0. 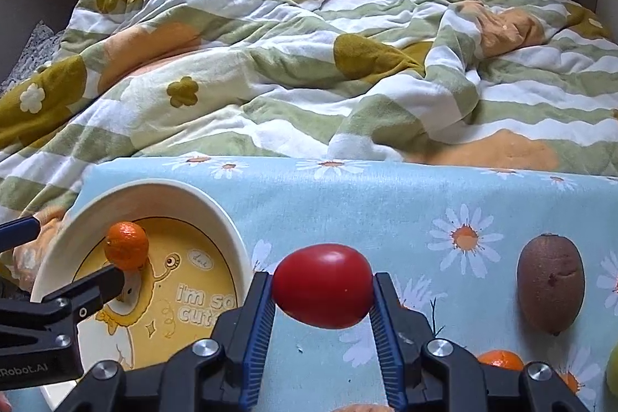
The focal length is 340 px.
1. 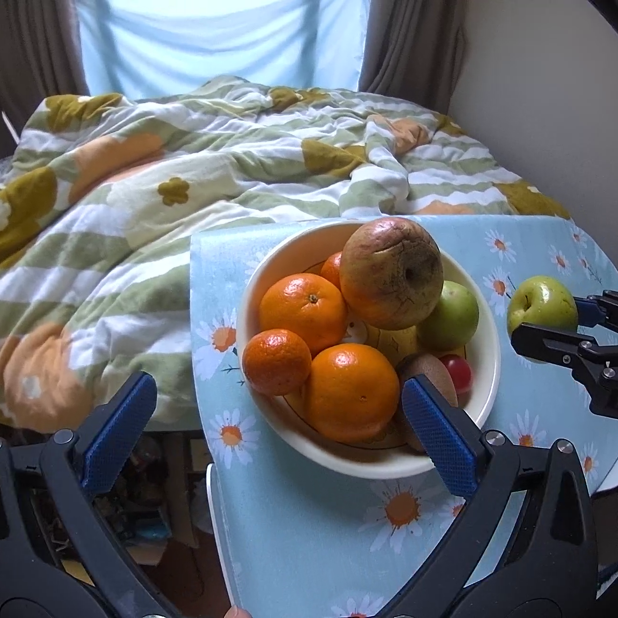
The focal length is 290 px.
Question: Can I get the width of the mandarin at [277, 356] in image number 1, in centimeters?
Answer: 3.7 centimetres

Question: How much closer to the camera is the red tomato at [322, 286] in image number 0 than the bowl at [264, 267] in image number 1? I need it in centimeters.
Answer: 10.5 centimetres

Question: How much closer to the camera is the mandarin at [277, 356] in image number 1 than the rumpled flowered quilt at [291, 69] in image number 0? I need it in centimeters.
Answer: 45.5 centimetres

